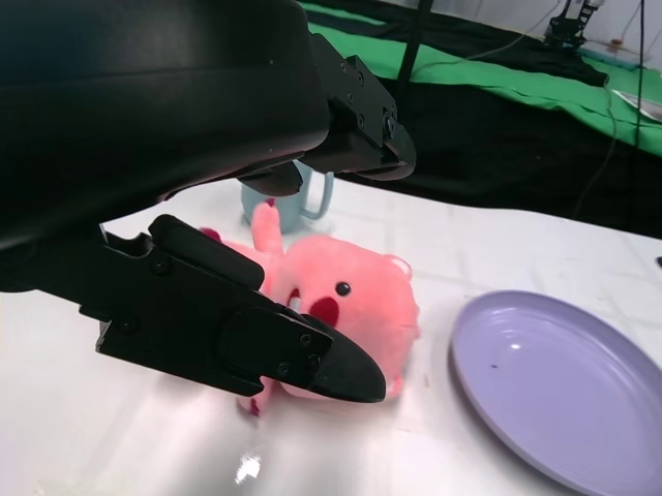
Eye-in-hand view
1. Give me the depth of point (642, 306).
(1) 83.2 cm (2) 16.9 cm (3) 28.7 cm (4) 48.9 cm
4
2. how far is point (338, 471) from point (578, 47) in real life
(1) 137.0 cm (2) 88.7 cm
1
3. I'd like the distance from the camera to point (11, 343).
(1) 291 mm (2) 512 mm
1
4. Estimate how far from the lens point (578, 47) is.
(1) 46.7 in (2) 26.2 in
1
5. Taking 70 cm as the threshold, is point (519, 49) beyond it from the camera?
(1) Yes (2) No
1
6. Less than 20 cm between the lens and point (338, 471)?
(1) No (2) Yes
1
